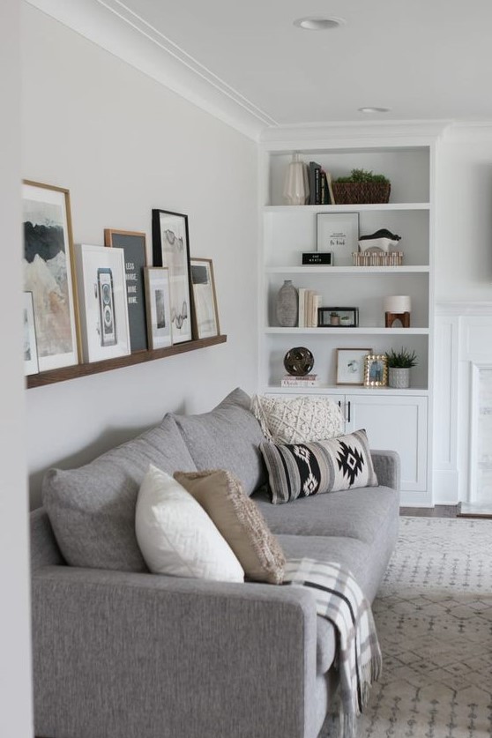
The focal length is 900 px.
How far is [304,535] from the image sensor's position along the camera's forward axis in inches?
139

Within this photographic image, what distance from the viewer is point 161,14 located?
3.37 m

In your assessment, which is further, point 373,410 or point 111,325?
point 373,410

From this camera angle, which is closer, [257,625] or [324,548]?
[257,625]

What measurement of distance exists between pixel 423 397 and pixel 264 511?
2.42 metres

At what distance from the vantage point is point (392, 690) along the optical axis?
3.14 metres

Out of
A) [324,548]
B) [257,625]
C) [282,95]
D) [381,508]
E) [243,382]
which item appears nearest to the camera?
[257,625]

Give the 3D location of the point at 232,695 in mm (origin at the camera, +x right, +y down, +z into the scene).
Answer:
(-36, 864, 2375)

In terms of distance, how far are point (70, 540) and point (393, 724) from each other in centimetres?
121

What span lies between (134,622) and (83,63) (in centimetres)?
205

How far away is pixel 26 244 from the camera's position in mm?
2877

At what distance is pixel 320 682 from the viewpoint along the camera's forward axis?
8.36ft

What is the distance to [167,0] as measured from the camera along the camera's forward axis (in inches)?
126

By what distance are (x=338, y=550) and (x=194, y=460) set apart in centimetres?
70

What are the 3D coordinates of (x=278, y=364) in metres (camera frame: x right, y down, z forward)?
(0.23, -0.03, 6.39)

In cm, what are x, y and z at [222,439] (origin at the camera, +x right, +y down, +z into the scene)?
(-10, 30, 386)

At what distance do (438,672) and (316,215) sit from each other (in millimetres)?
3724

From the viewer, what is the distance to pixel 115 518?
8.66 ft

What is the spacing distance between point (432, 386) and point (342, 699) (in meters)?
3.54

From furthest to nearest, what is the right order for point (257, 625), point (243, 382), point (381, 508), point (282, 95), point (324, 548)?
point (243, 382) > point (282, 95) > point (381, 508) > point (324, 548) > point (257, 625)

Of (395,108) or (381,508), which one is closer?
(381,508)

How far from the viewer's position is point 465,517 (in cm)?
577

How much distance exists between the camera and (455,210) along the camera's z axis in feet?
19.9
